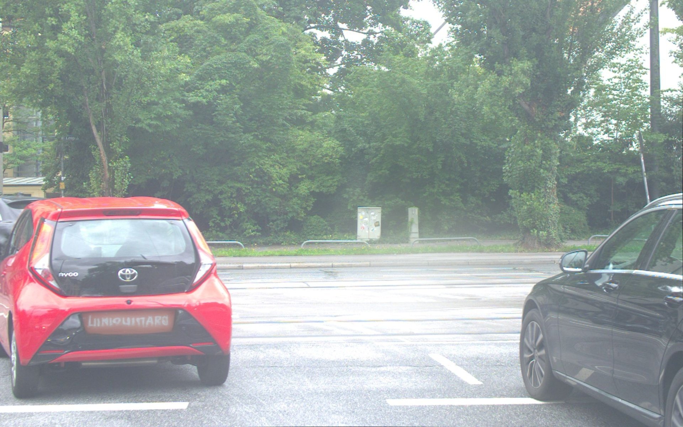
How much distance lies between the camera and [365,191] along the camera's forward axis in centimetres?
3911

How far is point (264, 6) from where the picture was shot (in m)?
39.1

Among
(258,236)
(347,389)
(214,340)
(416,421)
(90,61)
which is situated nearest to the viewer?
(416,421)

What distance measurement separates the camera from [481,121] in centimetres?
3663

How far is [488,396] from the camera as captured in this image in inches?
355

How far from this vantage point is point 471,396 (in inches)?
354

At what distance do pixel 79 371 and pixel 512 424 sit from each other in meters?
2.98

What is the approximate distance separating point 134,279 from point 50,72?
22.0 meters

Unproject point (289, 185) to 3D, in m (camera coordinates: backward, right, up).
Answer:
(-37.83, -1.55, 0.73)

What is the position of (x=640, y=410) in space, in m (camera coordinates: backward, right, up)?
(-6.75, 1.67, -1.11)

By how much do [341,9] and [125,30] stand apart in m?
28.5

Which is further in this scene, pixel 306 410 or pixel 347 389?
pixel 347 389

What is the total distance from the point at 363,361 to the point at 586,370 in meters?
3.30

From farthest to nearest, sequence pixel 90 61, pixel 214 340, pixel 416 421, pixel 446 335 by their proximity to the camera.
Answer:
pixel 90 61 → pixel 446 335 → pixel 214 340 → pixel 416 421

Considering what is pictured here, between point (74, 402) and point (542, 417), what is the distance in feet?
11.0

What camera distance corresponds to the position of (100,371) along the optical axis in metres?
8.75

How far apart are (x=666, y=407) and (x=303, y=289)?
13291 millimetres

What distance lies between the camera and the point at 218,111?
37070 millimetres

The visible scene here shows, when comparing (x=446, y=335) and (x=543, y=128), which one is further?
(x=543, y=128)

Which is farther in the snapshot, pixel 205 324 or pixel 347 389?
pixel 347 389

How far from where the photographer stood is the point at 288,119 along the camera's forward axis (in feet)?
127

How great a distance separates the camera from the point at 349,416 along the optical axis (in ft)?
27.1

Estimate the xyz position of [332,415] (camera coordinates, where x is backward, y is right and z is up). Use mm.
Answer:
(-8281, -48, -1394)
